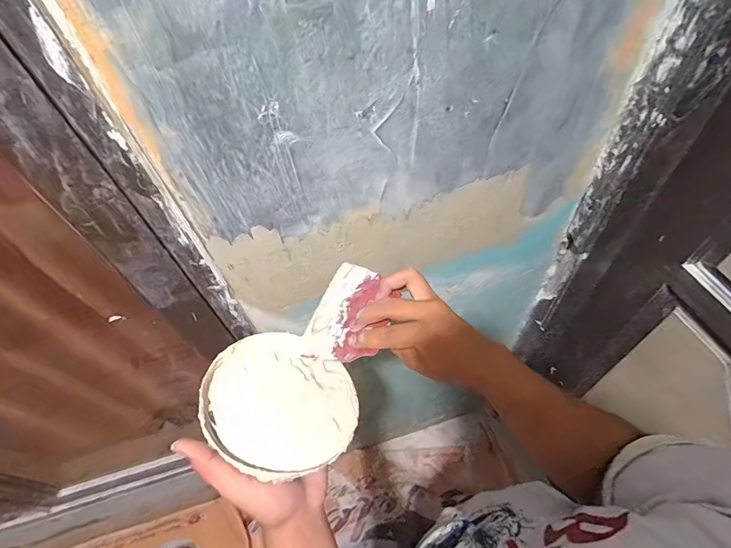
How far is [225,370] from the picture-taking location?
0.382 meters

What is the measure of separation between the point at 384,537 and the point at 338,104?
135.5cm

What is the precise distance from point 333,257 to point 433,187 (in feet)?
0.575

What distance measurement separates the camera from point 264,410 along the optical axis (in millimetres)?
377

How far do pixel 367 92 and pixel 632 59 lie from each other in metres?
0.317

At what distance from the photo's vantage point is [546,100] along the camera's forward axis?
0.453 m

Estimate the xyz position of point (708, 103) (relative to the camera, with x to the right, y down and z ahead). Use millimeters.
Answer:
(413, -205, 459)

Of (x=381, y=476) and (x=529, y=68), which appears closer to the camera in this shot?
(x=529, y=68)

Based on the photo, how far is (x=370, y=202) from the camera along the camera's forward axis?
0.506m

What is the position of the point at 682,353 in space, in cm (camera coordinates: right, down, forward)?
(52.5, 13.1, 63.3)

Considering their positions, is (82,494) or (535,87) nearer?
(535,87)

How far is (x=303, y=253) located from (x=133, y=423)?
3.430 feet

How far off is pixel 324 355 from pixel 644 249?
21.00 inches

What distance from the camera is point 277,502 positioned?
12.80 inches

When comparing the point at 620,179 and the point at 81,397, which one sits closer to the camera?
the point at 620,179

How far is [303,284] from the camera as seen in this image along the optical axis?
0.597 m

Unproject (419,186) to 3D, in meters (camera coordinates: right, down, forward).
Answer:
(0.071, -0.116, 0.507)

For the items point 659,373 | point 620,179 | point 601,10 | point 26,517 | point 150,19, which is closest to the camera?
point 150,19

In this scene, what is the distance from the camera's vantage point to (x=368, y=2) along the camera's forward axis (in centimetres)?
32.8

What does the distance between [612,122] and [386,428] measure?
47.02 inches

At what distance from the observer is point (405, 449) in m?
1.412

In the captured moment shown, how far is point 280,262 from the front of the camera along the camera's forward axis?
54.7cm

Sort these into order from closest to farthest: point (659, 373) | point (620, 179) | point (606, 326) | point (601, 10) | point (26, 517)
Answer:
point (601, 10) < point (620, 179) < point (659, 373) < point (606, 326) < point (26, 517)
